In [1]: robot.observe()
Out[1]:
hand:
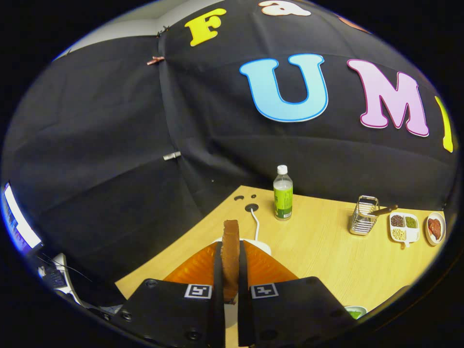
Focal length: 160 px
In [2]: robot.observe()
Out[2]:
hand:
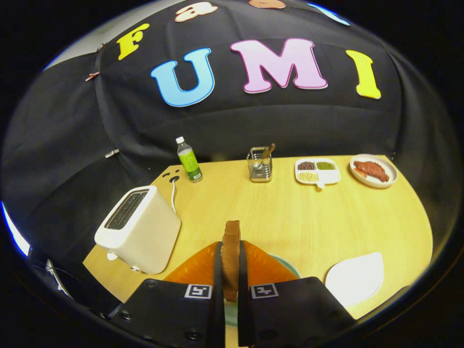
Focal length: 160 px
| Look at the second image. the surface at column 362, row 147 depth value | 54 centimetres |
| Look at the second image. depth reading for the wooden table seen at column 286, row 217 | 36 centimetres |
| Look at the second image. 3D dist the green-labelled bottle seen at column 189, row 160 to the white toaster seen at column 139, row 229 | 39 centimetres |
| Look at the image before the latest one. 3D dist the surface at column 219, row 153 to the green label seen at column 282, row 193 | 44 centimetres |
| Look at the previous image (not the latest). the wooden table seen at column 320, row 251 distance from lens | 33 centimetres |
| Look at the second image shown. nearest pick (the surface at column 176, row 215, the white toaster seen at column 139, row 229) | the white toaster seen at column 139, row 229 |
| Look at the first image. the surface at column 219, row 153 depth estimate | 80 centimetres |
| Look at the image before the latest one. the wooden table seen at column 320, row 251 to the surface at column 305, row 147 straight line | 41 centimetres |
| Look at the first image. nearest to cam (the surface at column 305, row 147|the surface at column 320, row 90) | the surface at column 320, row 90 |
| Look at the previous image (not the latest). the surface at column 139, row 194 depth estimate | 68 centimetres |
